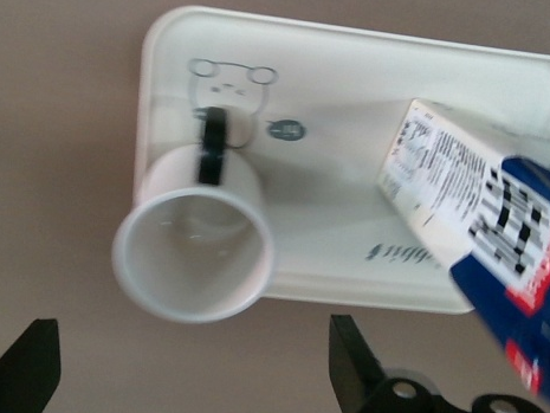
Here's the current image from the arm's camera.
- lateral gap from the gripper to the milk at (506, 233): 151 mm to the right
- the tray at (340, 79) sideways correction: 89 mm to the right
- the white cup at (193, 256) distance from fingertips: 188 mm
- Vertical end effector aim correction toward the milk at (506, 233) (wrist cam): up
